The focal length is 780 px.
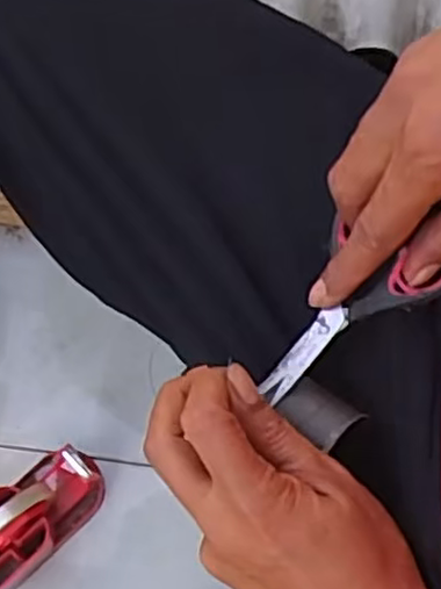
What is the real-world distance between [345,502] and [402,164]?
14.8cm

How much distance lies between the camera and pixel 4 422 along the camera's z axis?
2.362 feet

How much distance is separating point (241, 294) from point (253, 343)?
0.028 m

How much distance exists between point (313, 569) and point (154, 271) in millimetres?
197

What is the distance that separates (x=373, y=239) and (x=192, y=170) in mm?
132

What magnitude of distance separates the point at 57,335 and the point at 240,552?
46.0cm

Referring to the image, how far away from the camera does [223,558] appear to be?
35.2 centimetres

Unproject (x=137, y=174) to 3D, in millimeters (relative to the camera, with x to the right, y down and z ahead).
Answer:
(-48, -68, 452)

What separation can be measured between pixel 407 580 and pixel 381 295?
0.437 ft

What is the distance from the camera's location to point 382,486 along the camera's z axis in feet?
1.300

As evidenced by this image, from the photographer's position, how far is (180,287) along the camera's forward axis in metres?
0.454

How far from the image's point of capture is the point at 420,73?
331 millimetres

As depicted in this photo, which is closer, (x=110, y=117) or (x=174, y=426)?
(x=174, y=426)

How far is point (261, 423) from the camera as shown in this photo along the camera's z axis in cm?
36.1

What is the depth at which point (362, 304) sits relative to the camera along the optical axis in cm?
39.2

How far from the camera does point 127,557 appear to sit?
2.294ft

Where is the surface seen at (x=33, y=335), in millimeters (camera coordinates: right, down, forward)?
(-185, 40, 762)

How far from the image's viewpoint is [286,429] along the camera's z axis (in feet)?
1.194

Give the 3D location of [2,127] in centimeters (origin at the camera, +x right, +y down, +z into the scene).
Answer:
(-13.0, -9.9, 46.5)

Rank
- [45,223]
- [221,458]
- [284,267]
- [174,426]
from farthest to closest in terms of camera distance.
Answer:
[45,223], [284,267], [174,426], [221,458]

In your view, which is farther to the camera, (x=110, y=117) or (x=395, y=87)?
(x=110, y=117)

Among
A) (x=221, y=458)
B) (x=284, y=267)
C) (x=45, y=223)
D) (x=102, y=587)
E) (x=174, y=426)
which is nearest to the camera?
(x=221, y=458)

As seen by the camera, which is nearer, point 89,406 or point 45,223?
point 45,223
